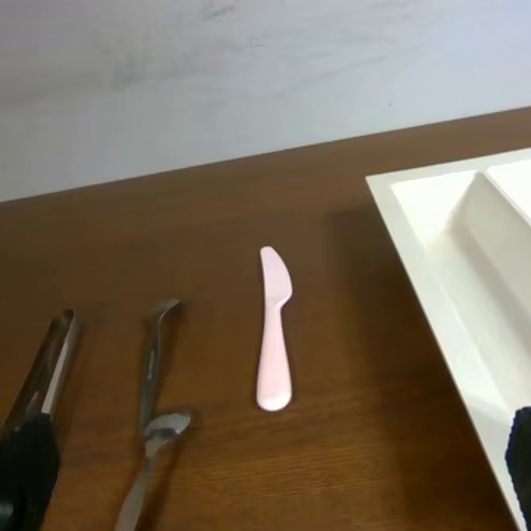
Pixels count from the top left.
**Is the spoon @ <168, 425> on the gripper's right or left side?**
left

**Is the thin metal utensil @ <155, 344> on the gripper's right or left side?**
left

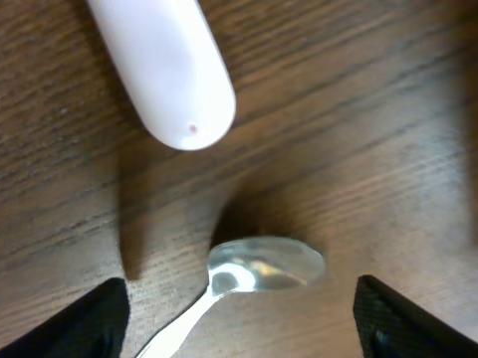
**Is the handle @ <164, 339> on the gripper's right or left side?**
left

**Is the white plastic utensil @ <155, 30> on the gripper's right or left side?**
left

